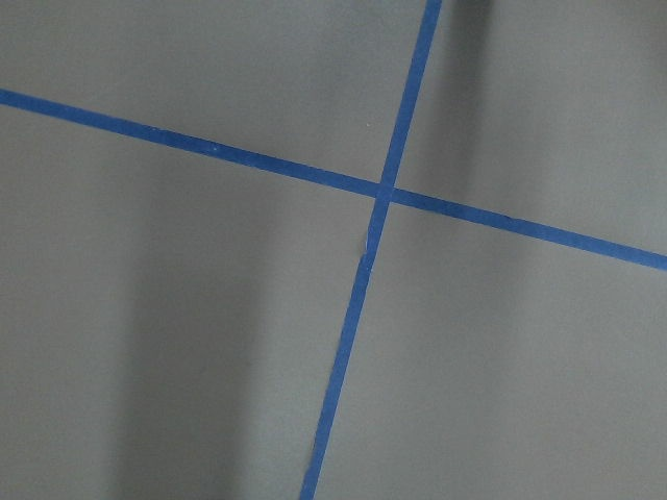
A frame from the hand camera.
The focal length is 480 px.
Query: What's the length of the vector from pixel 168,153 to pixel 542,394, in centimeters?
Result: 31.1 centimeters
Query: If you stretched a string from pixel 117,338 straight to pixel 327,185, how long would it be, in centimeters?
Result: 17.9 centimeters
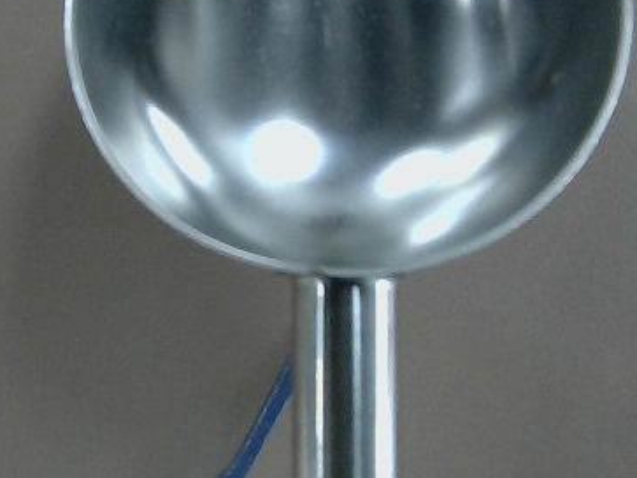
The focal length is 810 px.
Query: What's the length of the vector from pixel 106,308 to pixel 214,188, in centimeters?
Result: 14.7 centimeters
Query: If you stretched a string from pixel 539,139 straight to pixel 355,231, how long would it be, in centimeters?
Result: 3.6 centimeters
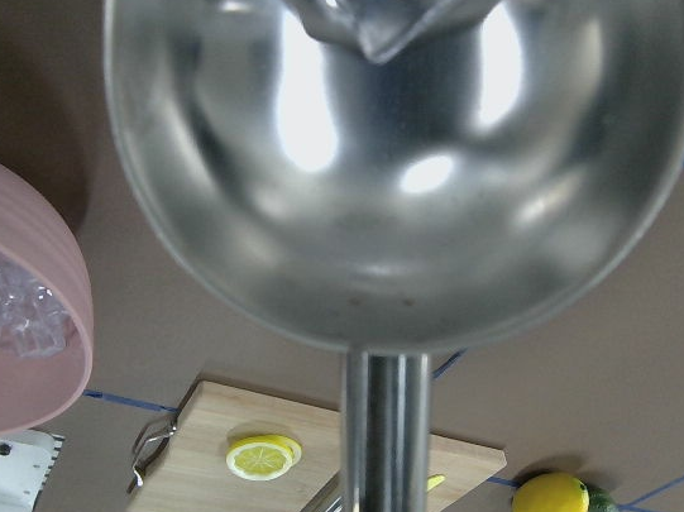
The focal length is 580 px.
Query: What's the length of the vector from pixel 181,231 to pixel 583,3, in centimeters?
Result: 10.1 centimeters
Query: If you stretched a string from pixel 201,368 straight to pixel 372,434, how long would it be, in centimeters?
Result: 39.6 centimeters
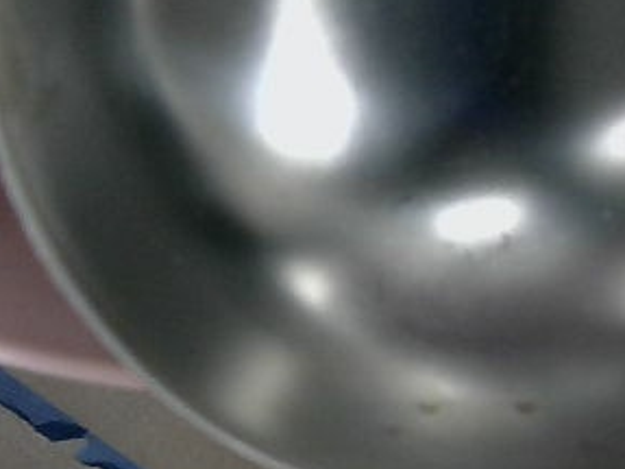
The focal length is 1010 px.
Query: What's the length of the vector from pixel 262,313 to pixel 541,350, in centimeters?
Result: 2.9 centimeters
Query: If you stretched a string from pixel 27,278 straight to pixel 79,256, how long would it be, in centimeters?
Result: 4.1 centimeters
